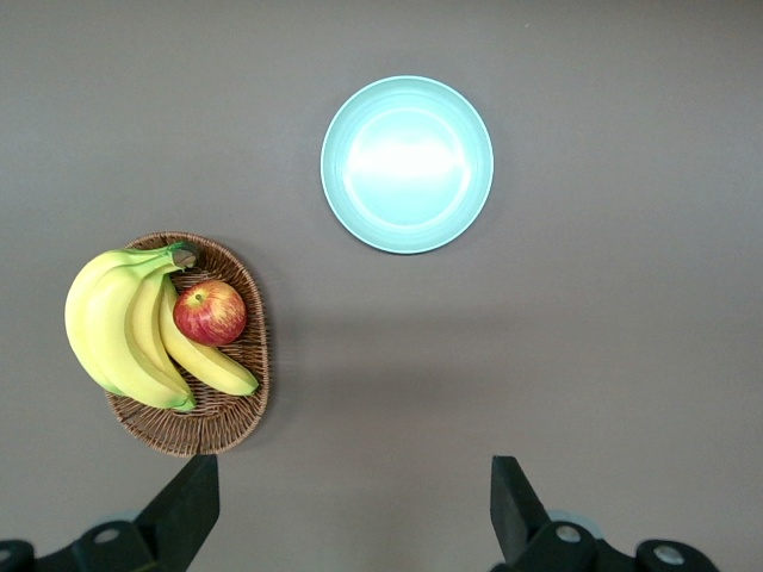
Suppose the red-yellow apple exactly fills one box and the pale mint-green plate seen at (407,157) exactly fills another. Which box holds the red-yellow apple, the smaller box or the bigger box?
The smaller box.
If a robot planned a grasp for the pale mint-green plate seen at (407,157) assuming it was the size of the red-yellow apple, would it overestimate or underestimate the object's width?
Underestimate.
